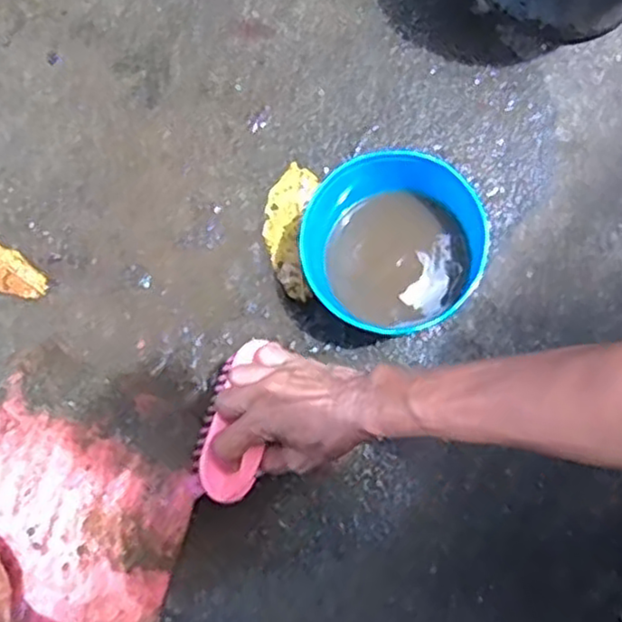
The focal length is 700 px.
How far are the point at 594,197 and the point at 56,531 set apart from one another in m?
0.562

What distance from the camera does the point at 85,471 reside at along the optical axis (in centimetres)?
51.3

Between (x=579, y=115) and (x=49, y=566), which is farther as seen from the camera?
(x=579, y=115)

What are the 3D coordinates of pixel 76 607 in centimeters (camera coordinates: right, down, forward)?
(-14.9, 18.9, 50.6)

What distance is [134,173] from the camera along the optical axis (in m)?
0.776

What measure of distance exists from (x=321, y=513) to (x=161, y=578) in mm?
180

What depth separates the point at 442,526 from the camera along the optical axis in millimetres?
651

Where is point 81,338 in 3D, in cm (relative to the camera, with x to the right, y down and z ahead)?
(-22.5, 2.4, 73.6)

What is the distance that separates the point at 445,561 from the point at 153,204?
459mm

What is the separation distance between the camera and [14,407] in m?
0.513

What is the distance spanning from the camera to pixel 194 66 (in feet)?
2.605

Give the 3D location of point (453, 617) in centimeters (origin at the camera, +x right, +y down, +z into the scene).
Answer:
(12.9, 27.1, 65.1)

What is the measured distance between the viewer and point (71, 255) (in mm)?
765

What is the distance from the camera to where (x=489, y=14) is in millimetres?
748

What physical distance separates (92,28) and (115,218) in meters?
0.247

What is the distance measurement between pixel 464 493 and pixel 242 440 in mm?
247

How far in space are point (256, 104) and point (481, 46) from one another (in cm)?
26.4

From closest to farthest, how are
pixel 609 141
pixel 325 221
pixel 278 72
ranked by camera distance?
pixel 325 221 → pixel 609 141 → pixel 278 72

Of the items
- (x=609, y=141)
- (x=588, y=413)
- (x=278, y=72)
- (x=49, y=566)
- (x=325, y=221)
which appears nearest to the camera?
(x=588, y=413)

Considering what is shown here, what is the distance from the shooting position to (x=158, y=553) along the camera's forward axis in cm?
52.2

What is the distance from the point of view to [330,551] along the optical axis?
2.182 ft

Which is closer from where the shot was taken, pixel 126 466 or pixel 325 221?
pixel 126 466

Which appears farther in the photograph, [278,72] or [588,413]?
[278,72]
